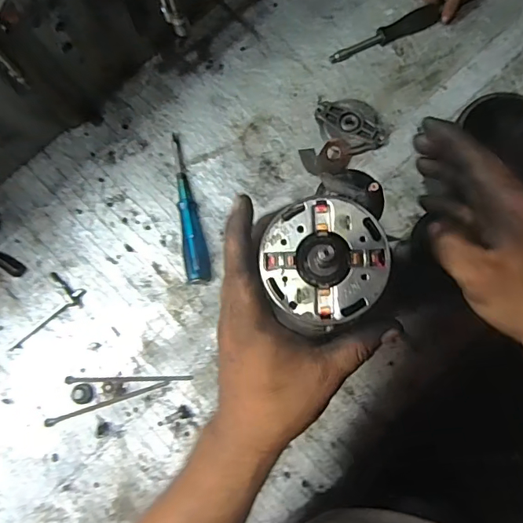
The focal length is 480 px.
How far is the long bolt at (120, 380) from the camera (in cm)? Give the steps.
Edges: (64, 380), (192, 379)
Real size across the line of sight ≈ 15.0 cm
Apparent size = √((192 - 64)² + (380 - 379)²) = 128 px
Depth = focal length × real size / apparent size = 480 × 15.0 / 128 = 56.2 cm
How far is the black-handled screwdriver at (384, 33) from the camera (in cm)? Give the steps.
Edges: (332, 63), (441, 9)
Real size across the line of sight ≈ 16.0 cm
Apparent size = √((441 - 332)² + (63 - 9)²) = 122 px
Depth = focal length × real size / apparent size = 480 × 16.0 / 122 = 63.0 cm
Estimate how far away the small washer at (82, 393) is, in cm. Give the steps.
Edges: (70, 393), (94, 393)
Real size across the line of sight ≈ 2.8 cm
Apparent size = 94 - 70 = 24 px
Depth = focal length × real size / apparent size = 480 × 2.8 / 24 = 56.0 cm
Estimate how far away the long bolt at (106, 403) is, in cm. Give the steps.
Edges: (43, 424), (169, 382)
Real size across the line of sight ≈ 15.5 cm
Apparent size = √((169 - 43)² + (424 - 382)²) = 133 px
Depth = focal length × real size / apparent size = 480 × 15.5 / 133 = 55.9 cm
